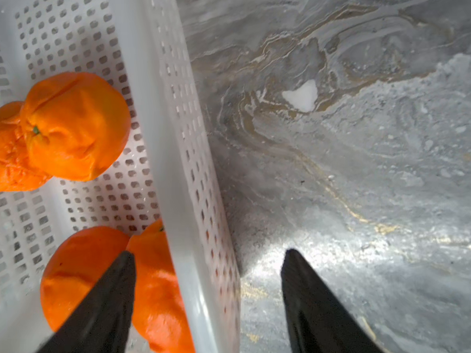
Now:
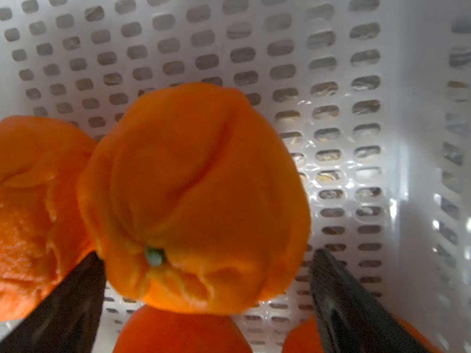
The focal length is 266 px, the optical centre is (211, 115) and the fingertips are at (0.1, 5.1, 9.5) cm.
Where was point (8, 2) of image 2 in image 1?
[29, 50]
